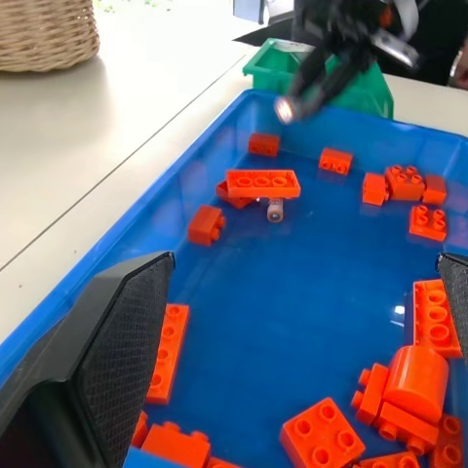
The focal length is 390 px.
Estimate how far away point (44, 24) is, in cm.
44.1
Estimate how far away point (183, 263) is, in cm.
27.6
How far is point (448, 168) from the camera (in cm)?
36.7
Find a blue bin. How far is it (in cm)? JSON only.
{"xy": [297, 299], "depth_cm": 26.4}
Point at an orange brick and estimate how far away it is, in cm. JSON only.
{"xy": [176, 314], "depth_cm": 22.9}
